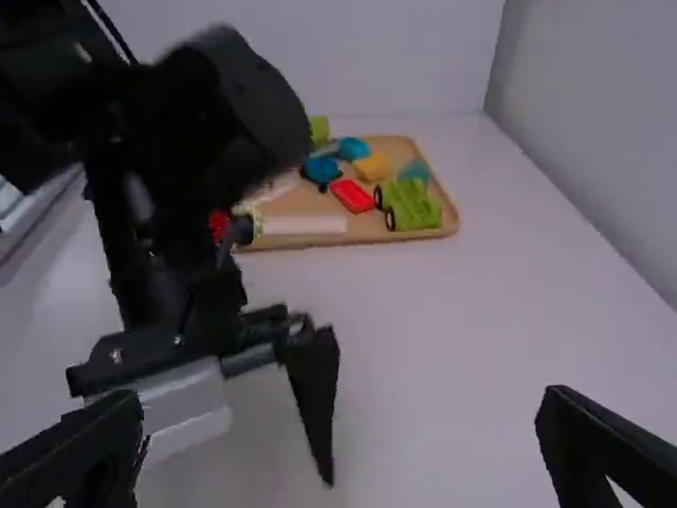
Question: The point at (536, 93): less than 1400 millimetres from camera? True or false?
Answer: True

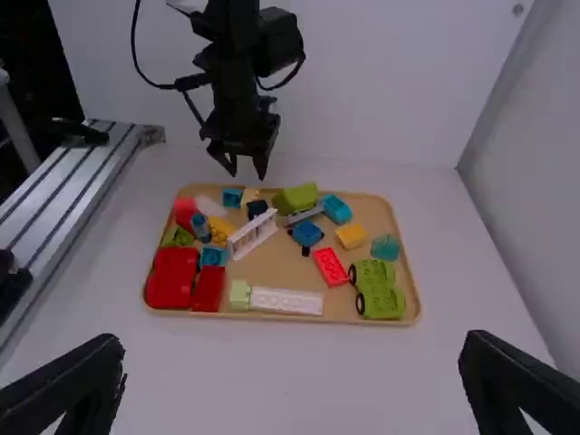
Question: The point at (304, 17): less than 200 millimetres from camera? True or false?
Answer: False

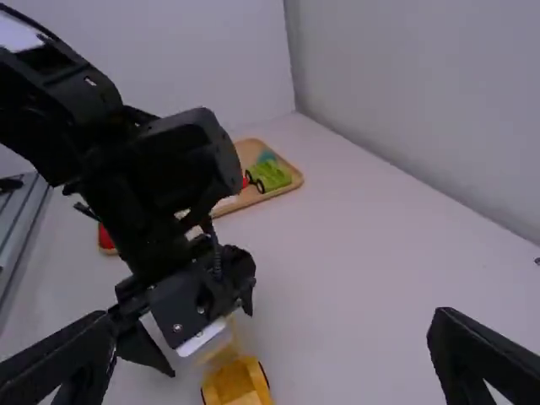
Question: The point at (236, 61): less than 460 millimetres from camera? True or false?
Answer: False

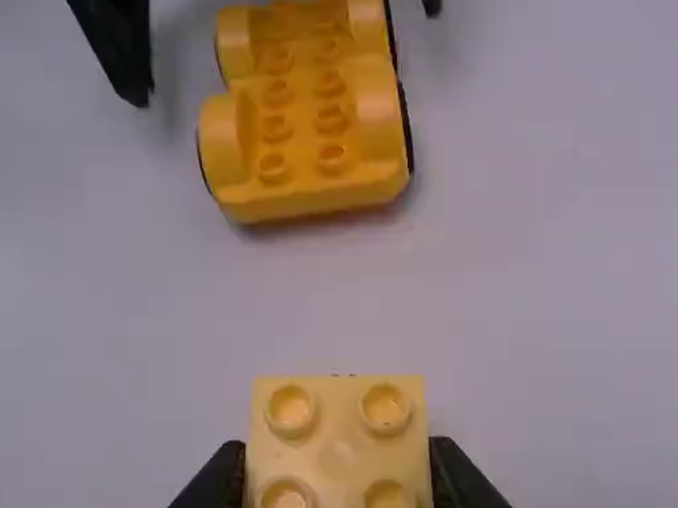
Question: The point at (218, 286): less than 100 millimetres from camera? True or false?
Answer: False

